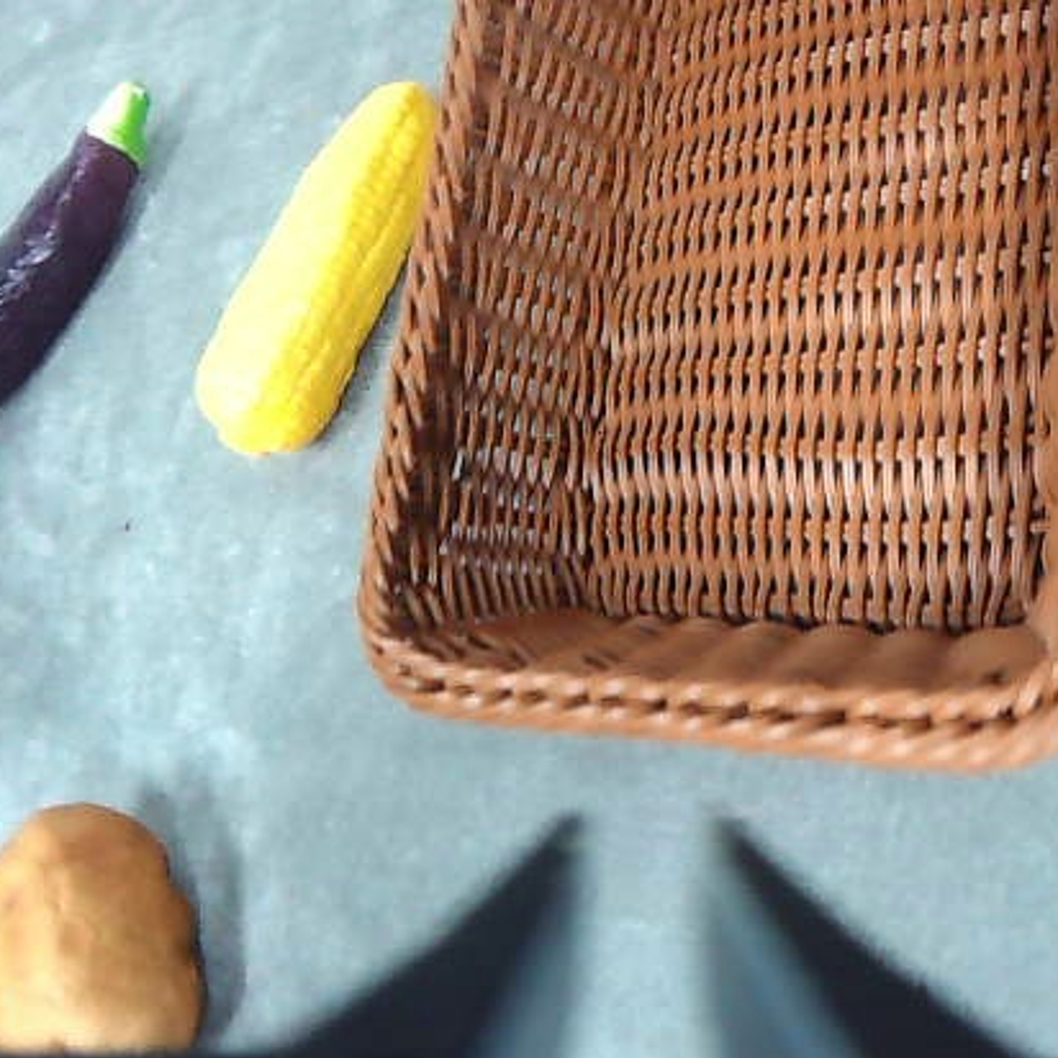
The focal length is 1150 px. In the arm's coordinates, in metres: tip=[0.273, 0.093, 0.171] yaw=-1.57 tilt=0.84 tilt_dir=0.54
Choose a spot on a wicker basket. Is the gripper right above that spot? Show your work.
Wicker basket: at (789, 391)
Where the gripper would land: (996, 923)
Error right in the image ≈ -0.037 m
Error up in the image ≈ 0.136 m
Image right, in the arm's axes = (cos(yaw), sin(yaw)) = (cos(-1.57), sin(-1.57)) = (0.001, -1.000)
Image up, in the arm's axes = (-sin(yaw), cos(yaw)) = (1.000, 0.001)
Move = error right · image right + error up · image up = -0.037 · (0.001, -1.000) + 0.136 · (1.000, 0.001) = (0.136, 0.037) m
New position = tip + move = (0.273, 0.093) + (0.136, 0.037) = (0.409, 0.130) m
Distance to move = √(0.136² + 0.037²) = 0.141 m
Lined up (within 0.02 m)? 0.141 ≥ 0.02, so no
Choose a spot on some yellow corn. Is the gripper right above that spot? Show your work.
Yellow corn: at (276, 365)
Where the gripper would land: (996, 923)
Error right in the image ≈ -0.204 m
Error up in the image ≈ 0.175 m
Image right, in the arm's axes = (cos(yaw), sin(yaw)) = (cos(-1.57), sin(-1.57)) = (0.001, -1.000)
Image up, in the arm's axes = (-sin(yaw), cos(yaw)) = (1.000, 0.001)
Move = error right · image right + error up · image up = -0.204 · (0.001, -1.000) + 0.175 · (1.000, 0.001) = (0.175, 0.204) m
New position = tip + move = (0.273, 0.093) + (0.175, 0.204) = (0.448, 0.297) m
Distance to move = √(0.175² + 0.204²) = 0.269 m
Lined up (within 0.02 m)? 0.269 ≥ 0.02, so no
